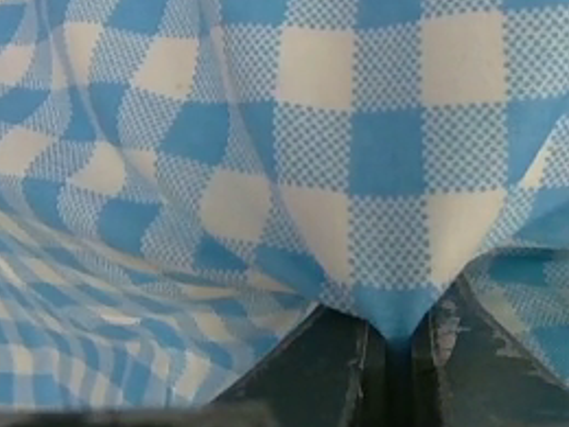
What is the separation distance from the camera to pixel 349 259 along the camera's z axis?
11.1cm

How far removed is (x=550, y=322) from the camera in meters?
0.132

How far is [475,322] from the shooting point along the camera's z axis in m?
0.101

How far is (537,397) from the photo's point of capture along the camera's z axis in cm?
7.9

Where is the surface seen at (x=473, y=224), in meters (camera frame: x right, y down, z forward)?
(0.024, 0.001, 0.105)

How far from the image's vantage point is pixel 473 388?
0.082 metres

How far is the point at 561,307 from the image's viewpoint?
13.2 cm

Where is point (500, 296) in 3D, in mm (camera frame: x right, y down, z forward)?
(34, 13, 134)

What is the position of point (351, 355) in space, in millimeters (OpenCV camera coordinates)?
(7, 15, 93)

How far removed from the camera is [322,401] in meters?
0.081

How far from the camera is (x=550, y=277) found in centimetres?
13.1

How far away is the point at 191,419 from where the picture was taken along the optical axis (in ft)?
0.116
